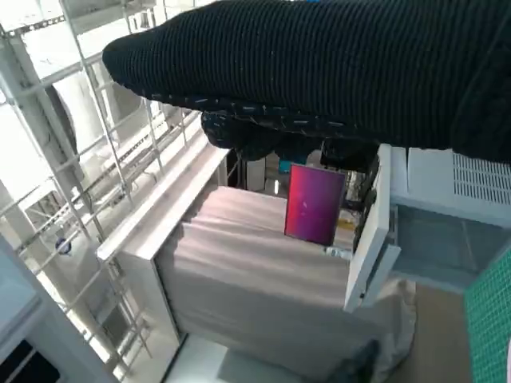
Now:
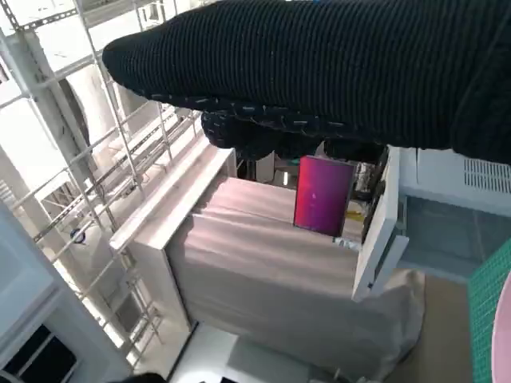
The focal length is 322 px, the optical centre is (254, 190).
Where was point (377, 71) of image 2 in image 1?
on the gripper
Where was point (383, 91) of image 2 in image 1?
on the gripper
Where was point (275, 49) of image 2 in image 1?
moved
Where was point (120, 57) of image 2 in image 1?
on the gripper
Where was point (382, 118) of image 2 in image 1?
on the gripper
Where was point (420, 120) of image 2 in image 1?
on the gripper
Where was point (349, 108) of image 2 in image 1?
on the gripper
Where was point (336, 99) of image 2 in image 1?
on the gripper
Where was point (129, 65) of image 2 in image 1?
on the gripper
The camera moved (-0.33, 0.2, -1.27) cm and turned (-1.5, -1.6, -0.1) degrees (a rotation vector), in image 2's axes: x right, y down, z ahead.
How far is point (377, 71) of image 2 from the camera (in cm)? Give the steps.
Same point in image 1: it moves with the camera, so can't triangulate
Estimated depth ≈ 6.0 cm
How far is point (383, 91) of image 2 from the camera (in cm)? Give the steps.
Same point in image 1: it moves with the camera, so can't triangulate
Estimated depth ≈ 6.1 cm
